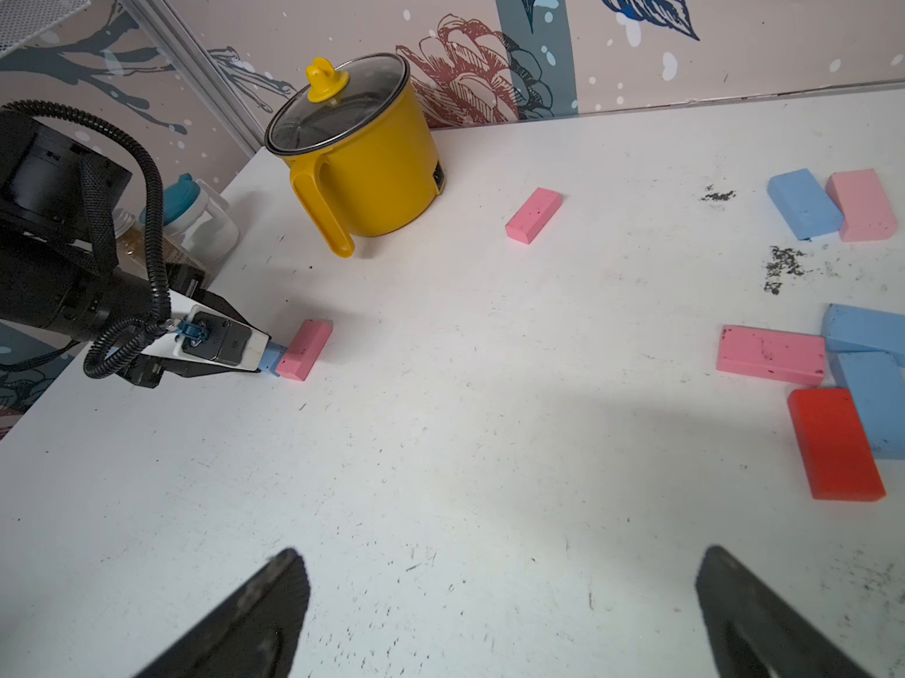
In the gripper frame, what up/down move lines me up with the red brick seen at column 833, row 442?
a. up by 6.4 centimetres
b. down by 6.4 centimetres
b.
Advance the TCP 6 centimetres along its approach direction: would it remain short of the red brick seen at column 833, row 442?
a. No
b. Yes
b.
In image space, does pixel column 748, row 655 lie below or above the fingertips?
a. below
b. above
a.
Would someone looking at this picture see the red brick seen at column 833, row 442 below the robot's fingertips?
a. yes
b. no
b.
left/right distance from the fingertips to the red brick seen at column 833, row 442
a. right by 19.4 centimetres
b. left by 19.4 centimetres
a.
